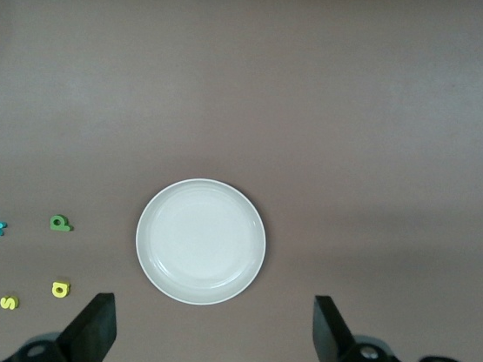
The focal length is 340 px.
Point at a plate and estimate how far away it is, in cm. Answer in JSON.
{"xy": [199, 240], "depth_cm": 53.3}
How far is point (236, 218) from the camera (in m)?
0.53
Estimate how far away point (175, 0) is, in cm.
49.9
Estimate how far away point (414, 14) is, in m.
0.49
